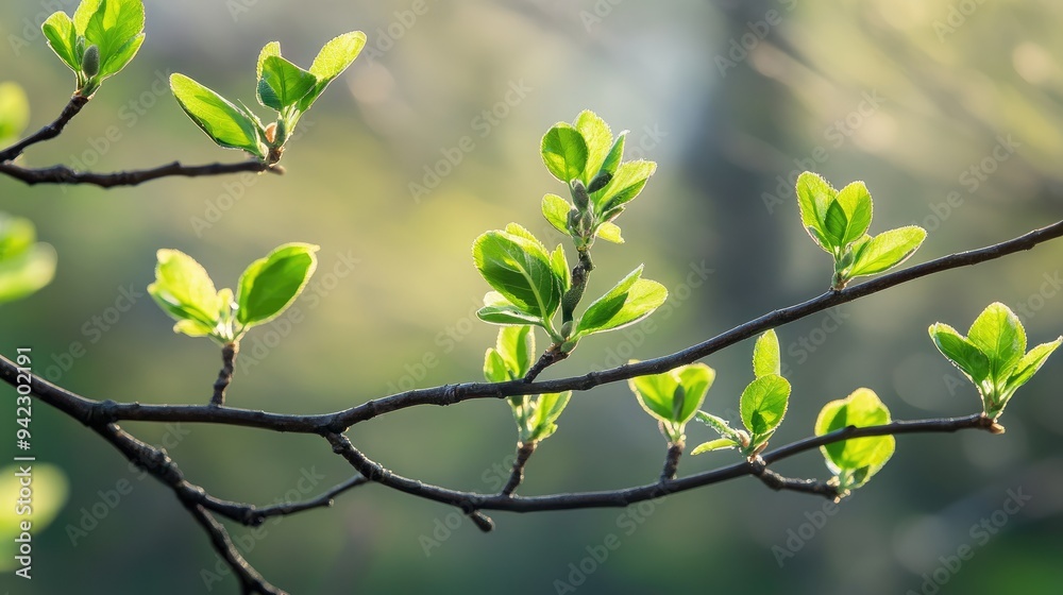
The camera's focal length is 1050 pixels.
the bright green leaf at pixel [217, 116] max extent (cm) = 3
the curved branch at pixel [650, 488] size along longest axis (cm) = 15
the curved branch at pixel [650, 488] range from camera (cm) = 25
